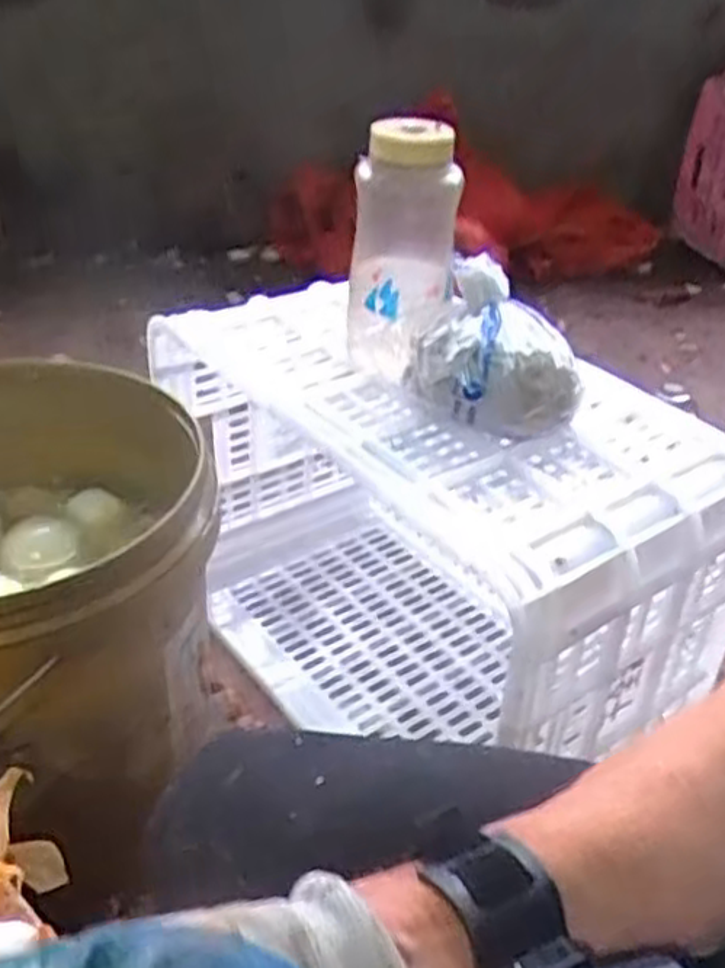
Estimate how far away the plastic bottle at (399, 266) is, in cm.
75.9
